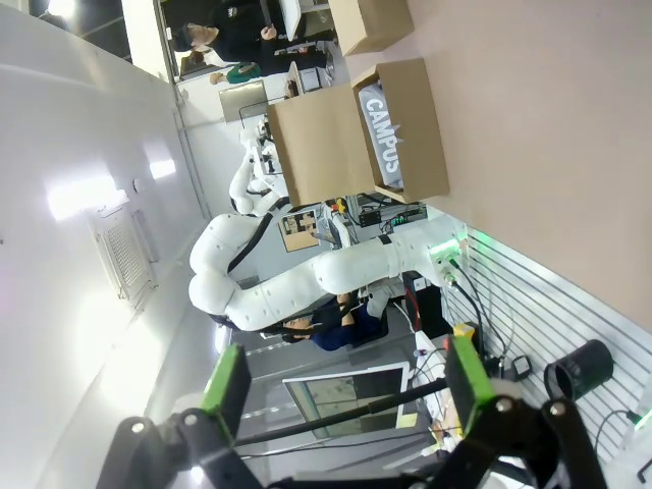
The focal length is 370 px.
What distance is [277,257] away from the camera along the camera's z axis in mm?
4716

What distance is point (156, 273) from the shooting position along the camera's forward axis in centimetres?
325.0

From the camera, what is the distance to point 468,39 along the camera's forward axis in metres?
0.403

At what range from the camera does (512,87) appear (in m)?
0.356

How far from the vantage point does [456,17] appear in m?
0.406

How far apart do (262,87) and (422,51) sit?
546.1cm

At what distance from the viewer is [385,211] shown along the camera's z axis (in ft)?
8.383

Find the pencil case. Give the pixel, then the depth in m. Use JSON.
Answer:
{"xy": [382, 138], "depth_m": 0.691}

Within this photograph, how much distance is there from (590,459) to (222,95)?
6.061m

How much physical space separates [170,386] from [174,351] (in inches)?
19.06

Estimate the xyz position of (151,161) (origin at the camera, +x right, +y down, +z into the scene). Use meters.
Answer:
(-1.956, -1.004, 3.694)

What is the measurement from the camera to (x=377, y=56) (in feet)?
2.438

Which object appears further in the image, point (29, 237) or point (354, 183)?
point (29, 237)

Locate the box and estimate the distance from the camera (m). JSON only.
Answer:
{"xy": [418, 126], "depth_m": 0.583}

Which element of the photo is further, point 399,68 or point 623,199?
point 399,68

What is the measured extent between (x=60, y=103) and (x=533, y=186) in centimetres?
279.4

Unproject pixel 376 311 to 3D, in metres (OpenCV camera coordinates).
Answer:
(0.384, 0.460, 2.774)

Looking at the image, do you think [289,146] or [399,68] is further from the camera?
[289,146]

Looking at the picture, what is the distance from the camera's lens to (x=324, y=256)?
0.908 metres
